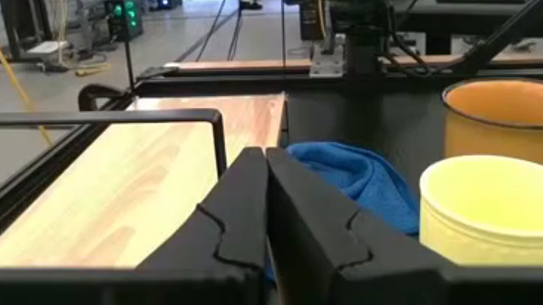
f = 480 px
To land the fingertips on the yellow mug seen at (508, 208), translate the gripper 17.0cm to the right, 11.7cm down and 15.9cm forward.
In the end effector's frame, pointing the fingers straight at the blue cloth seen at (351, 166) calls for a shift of 11.2cm to the right and 16.9cm down.
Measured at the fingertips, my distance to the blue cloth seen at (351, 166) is 36.7cm.
